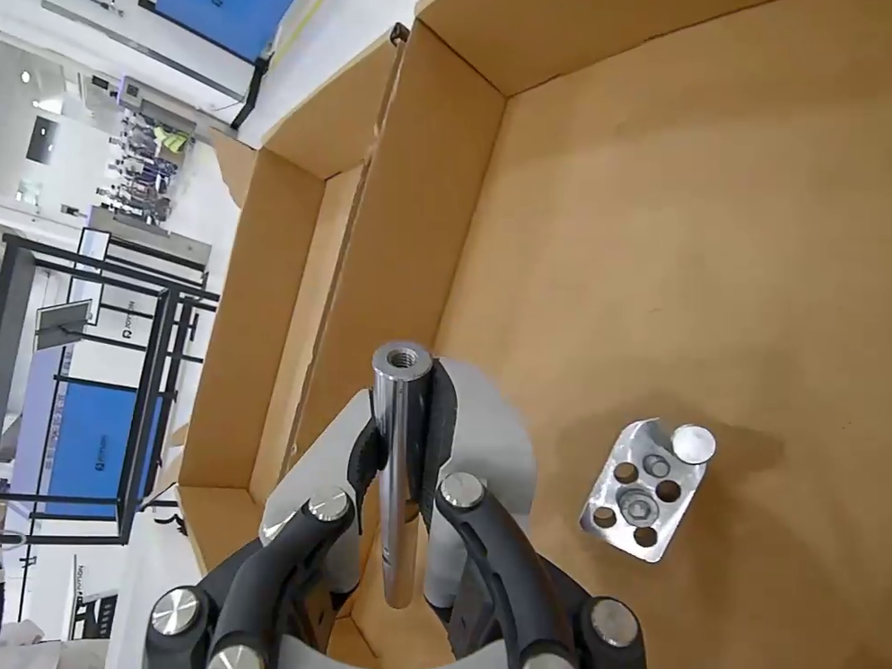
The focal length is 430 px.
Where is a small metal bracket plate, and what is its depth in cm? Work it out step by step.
Position in the image: (648, 488)
Endpoints: (615, 547), (675, 427)
Span in the image = √((675 - 615)² + (547 - 427)²) = 134 px
Physical span ≈ 4.2 cm
Distance = focal length × physical span / span in the image = 430 × 4.2 / 134 = 13.5 cm
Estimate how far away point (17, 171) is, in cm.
335.9
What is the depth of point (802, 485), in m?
0.110
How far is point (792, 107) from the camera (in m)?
0.127
